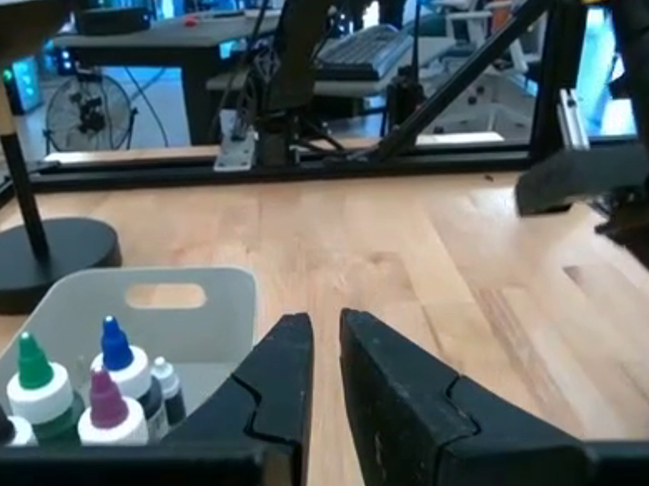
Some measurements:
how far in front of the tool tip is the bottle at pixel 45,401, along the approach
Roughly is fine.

About 0.10 m along the axis.

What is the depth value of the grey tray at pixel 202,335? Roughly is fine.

0.39 m from the camera.

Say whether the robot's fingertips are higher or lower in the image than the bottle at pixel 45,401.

The robot's fingertips are higher in the image.

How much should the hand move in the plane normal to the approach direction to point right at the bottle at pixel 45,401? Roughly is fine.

0.11 m to the left and 0.10 m down to line up with the bottle at pixel 45,401.

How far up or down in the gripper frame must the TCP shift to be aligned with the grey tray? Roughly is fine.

Moving 0.15 m down aligns it.

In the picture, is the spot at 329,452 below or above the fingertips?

In the picture, the spot at 329,452 is below the fingertips.

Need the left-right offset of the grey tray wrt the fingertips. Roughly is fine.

Just about 0.06 m to the left.

